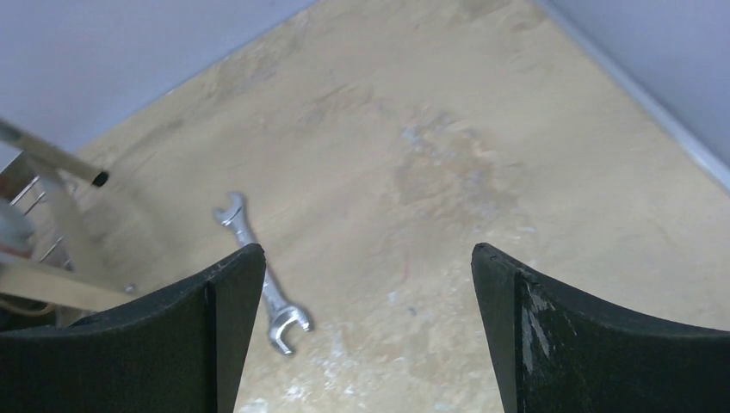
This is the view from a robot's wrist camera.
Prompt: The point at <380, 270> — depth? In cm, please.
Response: Its depth is about 28.3 centimeters.

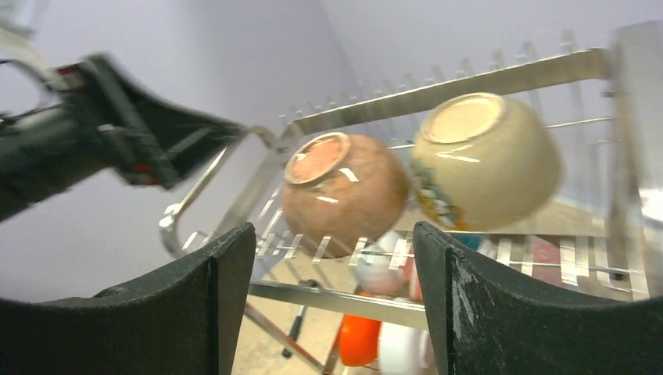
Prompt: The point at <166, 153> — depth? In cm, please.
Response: Its depth is about 25.4 centimeters.

